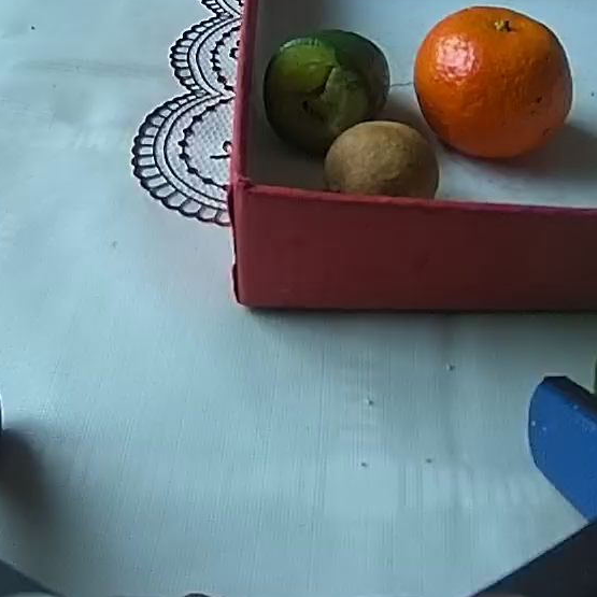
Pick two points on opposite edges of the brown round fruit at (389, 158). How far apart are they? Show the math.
Actual span ≈ 2.6 cm
Opposite edges: (326, 155), (437, 161)
Apparent span = √((437 - 326)² + (161 - 155)²) = 111 px
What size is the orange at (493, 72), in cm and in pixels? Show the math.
Actual span ≈ 4.1 cm
Opposite edges: (493, 6), (493, 158)
Apparent span = 158 - 6 = 152 px
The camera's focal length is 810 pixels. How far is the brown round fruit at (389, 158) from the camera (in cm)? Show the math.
Depth = focal length · actual span / apparent span = 810 · 2.6 / 111 = 19.0 cm
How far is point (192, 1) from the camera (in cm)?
29.6
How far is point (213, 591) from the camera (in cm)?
12.2
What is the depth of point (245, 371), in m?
0.161
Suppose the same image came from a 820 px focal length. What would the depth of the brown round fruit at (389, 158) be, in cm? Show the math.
Depth = focal length · actual span / apparent span = 820 · 2.6 / 111 = 19.2 cm
